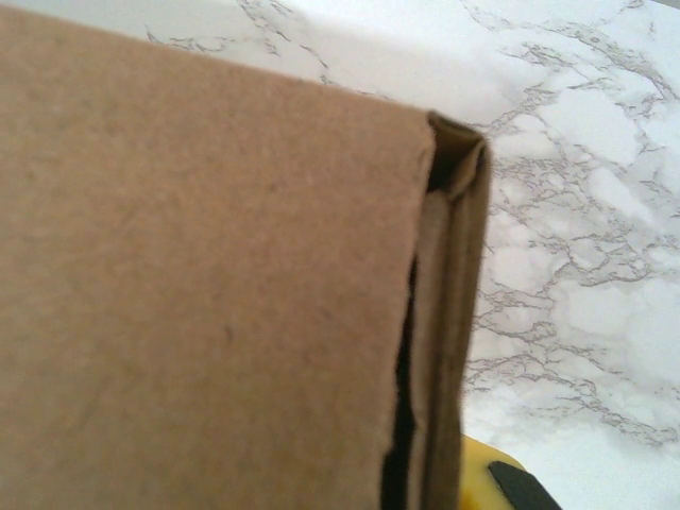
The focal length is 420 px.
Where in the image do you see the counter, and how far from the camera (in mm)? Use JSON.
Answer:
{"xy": [584, 213], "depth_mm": 216}

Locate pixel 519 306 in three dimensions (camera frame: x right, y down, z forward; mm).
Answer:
(86, 23, 199)

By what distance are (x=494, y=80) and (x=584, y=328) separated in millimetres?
141

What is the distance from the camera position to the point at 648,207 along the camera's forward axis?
8.72 inches

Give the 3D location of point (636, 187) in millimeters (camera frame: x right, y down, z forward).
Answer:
(161, -38, 224)

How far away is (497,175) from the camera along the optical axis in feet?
0.709

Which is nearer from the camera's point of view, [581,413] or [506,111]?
[581,413]

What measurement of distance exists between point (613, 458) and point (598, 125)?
172mm

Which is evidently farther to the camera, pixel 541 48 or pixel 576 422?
pixel 541 48

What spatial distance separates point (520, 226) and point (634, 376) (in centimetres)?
8.8

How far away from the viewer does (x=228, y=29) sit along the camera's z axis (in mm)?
222

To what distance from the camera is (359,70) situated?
8.81 inches

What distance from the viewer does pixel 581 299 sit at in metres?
0.203

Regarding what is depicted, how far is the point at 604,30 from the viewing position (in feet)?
0.823

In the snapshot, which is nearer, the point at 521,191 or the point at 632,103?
the point at 521,191

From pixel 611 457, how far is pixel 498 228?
4.50 inches

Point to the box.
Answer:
(214, 267)

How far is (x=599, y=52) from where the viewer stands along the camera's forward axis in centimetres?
24.6

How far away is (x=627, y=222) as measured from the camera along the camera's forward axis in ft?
0.714
